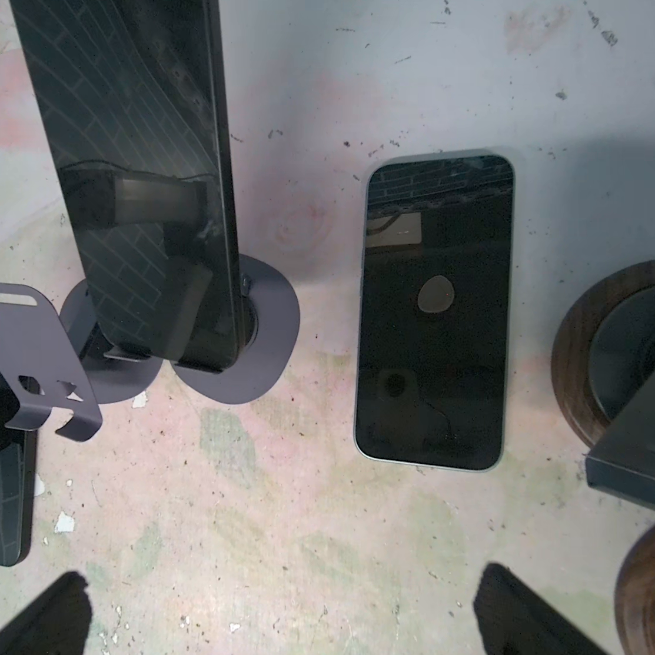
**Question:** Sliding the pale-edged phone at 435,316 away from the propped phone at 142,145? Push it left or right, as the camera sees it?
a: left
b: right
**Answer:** b

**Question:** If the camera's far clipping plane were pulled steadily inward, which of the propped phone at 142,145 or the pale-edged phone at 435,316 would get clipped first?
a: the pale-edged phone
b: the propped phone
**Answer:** a

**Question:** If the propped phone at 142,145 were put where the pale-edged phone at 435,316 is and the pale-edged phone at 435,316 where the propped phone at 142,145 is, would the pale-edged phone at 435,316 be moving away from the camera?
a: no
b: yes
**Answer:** a

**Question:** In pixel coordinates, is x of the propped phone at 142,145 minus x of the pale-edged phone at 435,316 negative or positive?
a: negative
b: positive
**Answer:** a

